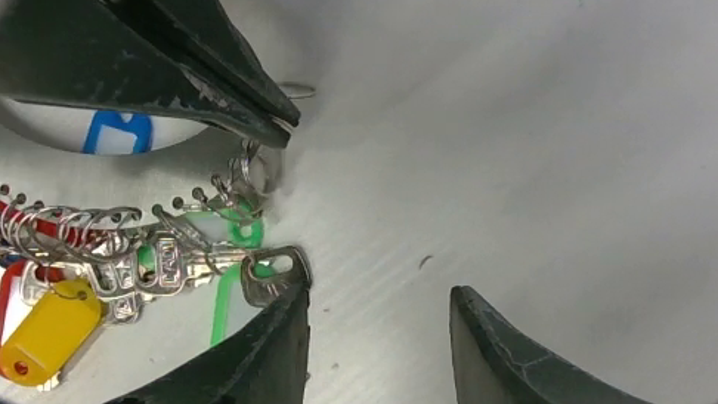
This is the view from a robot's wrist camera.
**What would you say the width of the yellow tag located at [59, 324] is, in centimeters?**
2.1 centimeters

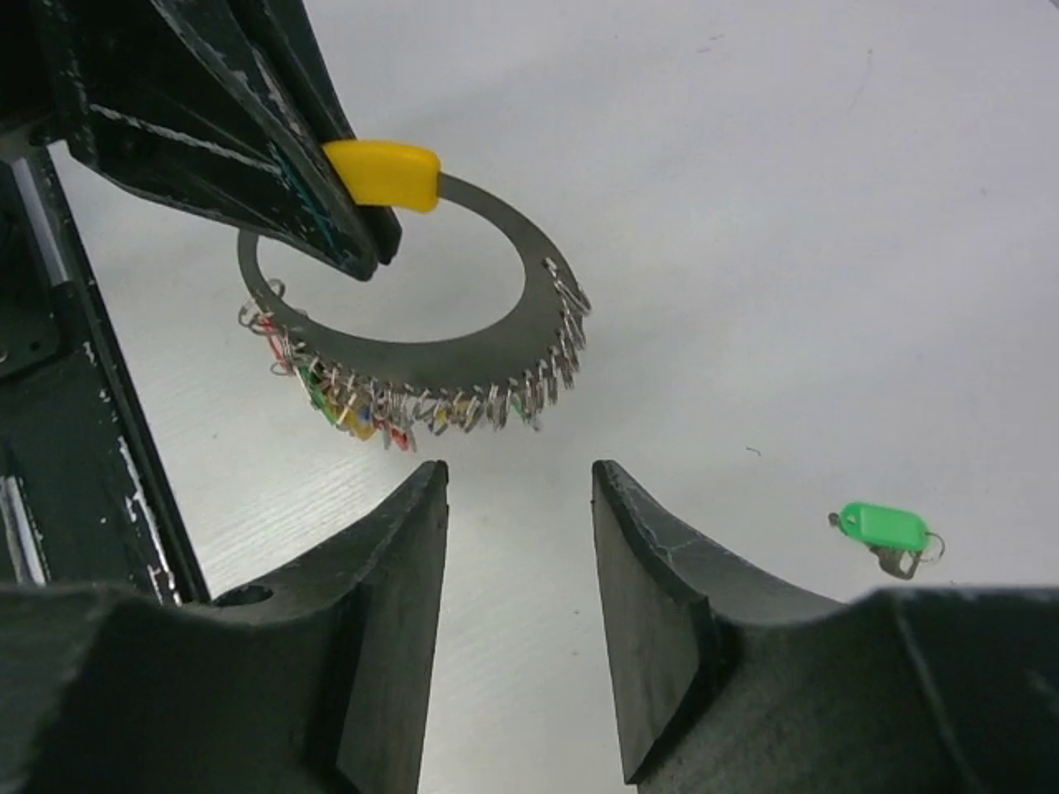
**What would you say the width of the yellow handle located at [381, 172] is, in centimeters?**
1.8 centimeters

